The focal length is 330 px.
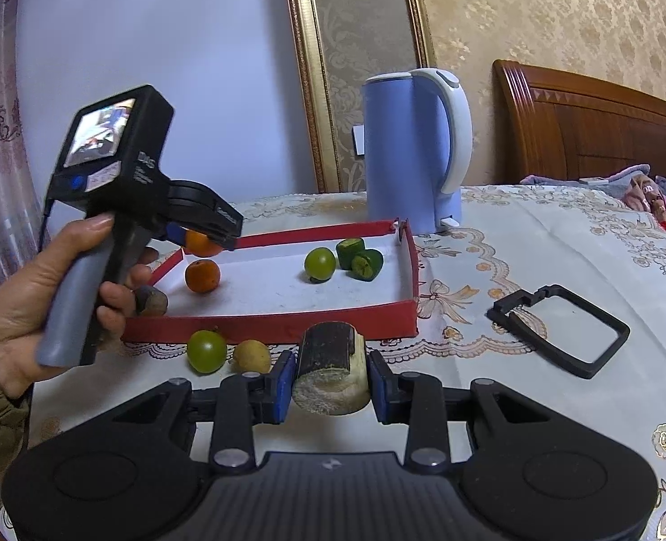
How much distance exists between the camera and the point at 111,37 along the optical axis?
0.822 m

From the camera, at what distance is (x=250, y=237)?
449 millimetres

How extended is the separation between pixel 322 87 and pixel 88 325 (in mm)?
914

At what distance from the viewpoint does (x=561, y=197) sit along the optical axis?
56.3 centimetres

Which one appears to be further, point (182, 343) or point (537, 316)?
point (182, 343)

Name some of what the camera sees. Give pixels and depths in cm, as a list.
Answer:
- green fruit (207,351): 24.8 cm
- blue kettle (411,159): 42.7 cm
- tray (267,328): 27.0 cm
- yellow fruit (252,355): 23.9 cm

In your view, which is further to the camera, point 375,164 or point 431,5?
point 431,5

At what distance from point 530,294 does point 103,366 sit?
0.428 m

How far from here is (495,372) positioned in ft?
0.698

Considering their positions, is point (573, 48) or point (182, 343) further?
point (573, 48)

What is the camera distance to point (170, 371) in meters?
0.263

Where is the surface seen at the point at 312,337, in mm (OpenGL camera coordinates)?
(-9, -28, -140)

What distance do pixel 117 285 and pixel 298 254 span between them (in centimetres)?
27.5

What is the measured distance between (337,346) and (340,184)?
929mm

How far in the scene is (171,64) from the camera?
0.901 meters

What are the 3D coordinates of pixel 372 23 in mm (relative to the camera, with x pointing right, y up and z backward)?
(120, 743, -803)

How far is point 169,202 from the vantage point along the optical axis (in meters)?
0.207

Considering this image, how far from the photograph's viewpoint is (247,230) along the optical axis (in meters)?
0.596
